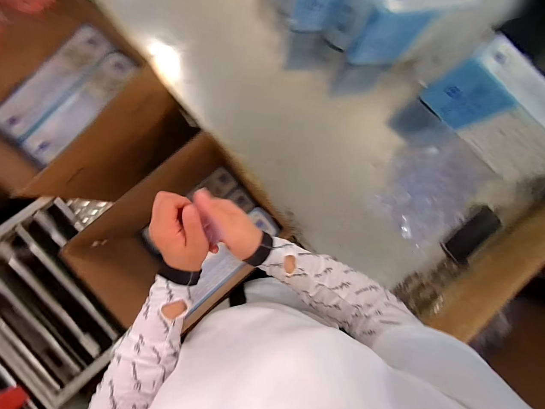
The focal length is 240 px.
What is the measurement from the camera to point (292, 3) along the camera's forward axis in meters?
0.576

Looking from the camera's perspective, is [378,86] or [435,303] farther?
[378,86]

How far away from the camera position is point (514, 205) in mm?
643

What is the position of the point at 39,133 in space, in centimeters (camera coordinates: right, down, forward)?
(-53.8, -16.3, 55.9)

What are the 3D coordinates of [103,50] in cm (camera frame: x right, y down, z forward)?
(-39.9, -36.3, 57.1)

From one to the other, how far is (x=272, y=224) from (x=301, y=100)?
490 millimetres

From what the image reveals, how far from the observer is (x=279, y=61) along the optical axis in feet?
2.564

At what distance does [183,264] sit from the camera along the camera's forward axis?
32.8 centimetres

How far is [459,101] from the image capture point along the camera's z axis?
21.55 inches

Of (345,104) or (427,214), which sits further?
(345,104)

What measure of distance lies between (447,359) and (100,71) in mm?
822

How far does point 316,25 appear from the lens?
606mm

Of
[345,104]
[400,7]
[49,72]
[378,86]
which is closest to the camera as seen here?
[400,7]

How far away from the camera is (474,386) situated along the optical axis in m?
0.229

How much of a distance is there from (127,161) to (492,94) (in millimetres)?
841

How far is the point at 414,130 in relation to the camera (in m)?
0.622

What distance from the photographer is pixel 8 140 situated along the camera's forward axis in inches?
22.11

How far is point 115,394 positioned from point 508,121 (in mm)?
813

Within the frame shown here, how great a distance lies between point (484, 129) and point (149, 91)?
758 mm

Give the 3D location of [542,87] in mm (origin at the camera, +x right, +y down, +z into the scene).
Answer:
(521, -226, 468)

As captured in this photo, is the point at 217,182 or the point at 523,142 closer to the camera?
the point at 523,142

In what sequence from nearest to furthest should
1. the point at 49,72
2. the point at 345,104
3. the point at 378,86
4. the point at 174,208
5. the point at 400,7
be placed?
the point at 174,208, the point at 400,7, the point at 49,72, the point at 378,86, the point at 345,104

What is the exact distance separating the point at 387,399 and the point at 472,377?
111 mm
